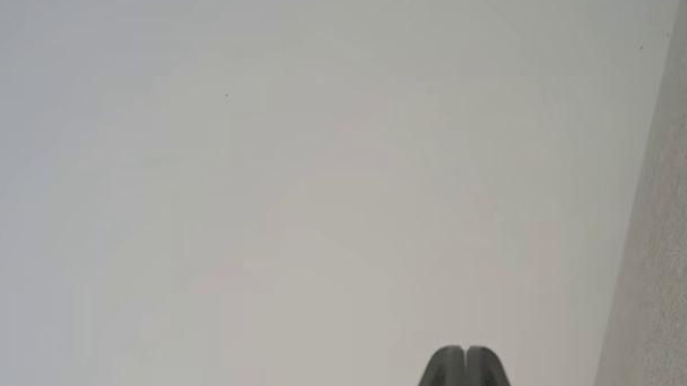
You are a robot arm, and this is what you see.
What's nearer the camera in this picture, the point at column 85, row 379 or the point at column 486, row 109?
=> The point at column 486, row 109
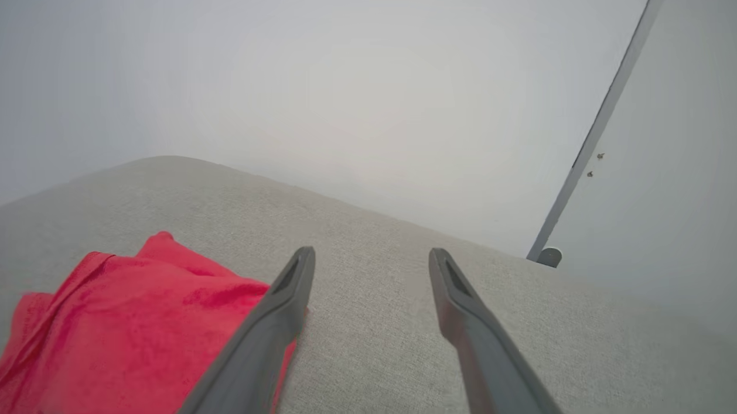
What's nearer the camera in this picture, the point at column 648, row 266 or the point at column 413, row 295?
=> The point at column 413, row 295
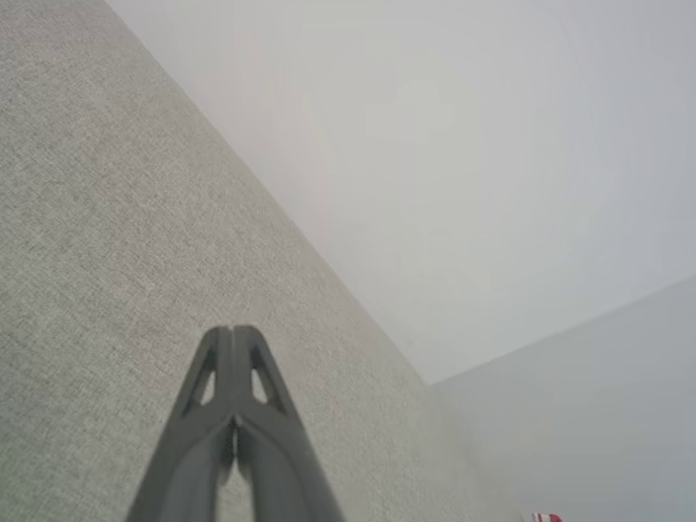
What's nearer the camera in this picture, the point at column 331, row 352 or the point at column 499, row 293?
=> The point at column 331, row 352
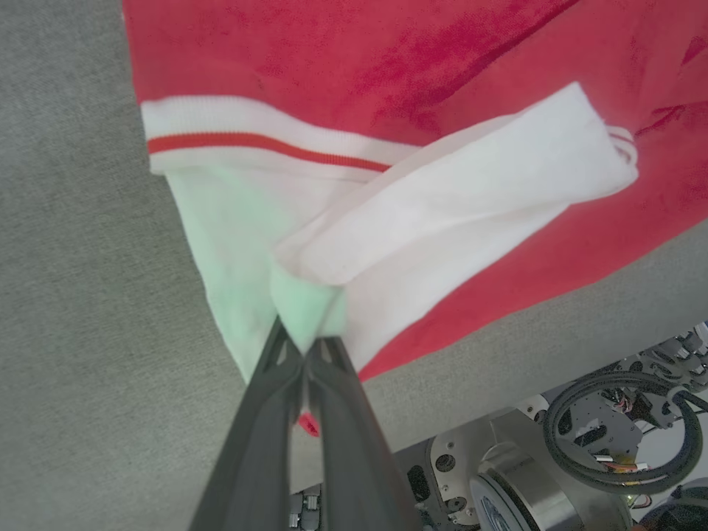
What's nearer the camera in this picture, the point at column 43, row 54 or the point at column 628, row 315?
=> The point at column 43, row 54
